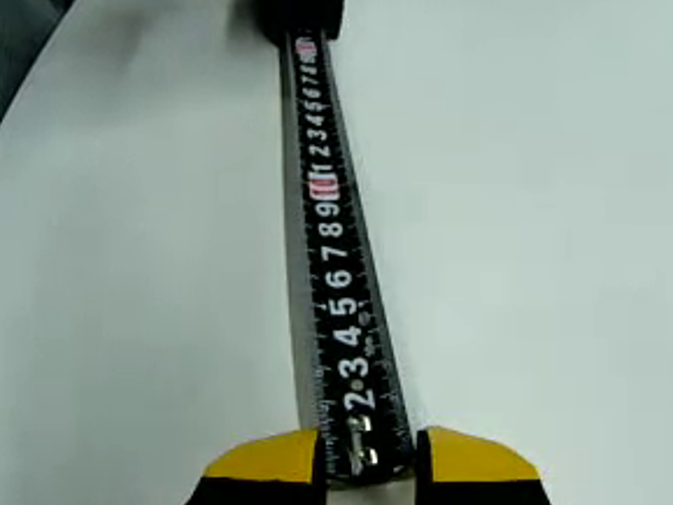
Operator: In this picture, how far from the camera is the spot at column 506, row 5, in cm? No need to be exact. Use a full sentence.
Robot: The distance from the camera to the spot at column 506, row 5 is 28 centimetres.
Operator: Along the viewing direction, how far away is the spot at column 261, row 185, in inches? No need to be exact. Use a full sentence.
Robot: The spot at column 261, row 185 is at a depth of 8 inches.
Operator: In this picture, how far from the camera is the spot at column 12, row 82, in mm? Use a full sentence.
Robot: In this image, the depth of the spot at column 12, row 82 is roughly 275 millimetres.
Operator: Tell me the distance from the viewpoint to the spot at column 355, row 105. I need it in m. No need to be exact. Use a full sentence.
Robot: Relative to the camera, the spot at column 355, row 105 sits at a depth of 0.23 metres.
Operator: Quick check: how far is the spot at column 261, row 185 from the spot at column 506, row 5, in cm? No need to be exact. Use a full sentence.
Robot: The estimated distance from the spot at column 506, row 5 to the spot at column 261, row 185 is 21 centimetres.
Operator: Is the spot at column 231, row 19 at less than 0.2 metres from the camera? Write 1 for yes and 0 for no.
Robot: 0
